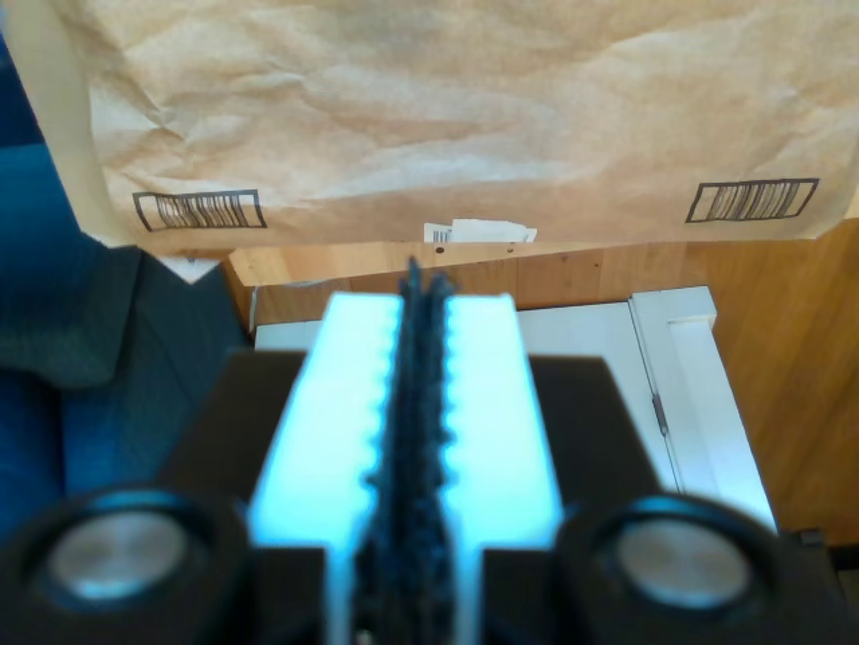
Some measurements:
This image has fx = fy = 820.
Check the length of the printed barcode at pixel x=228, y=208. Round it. 7 cm
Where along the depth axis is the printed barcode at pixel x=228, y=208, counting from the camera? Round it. 51 cm
